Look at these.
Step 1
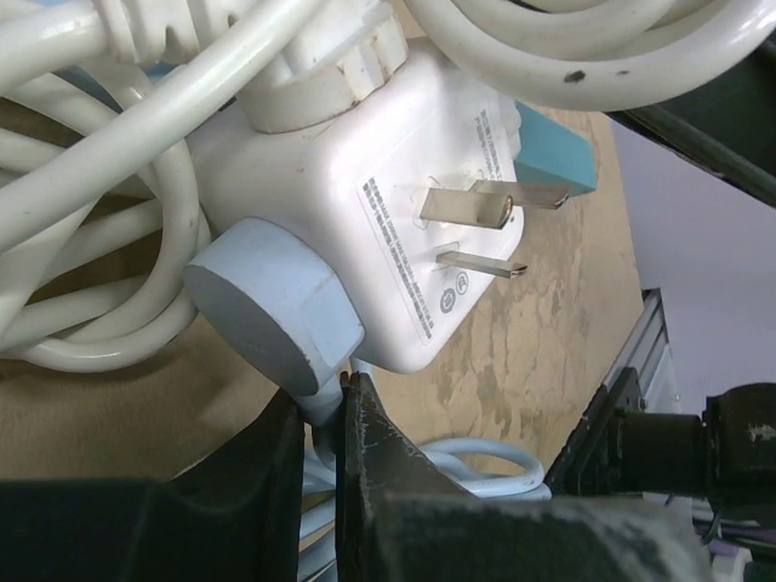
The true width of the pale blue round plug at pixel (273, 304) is three centimetres.
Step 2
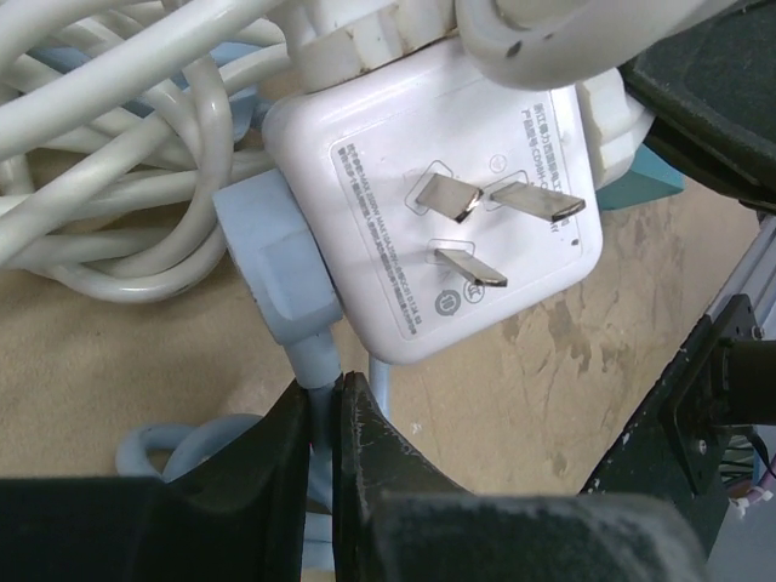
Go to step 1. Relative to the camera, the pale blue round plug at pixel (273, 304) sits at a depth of nine centimetres.
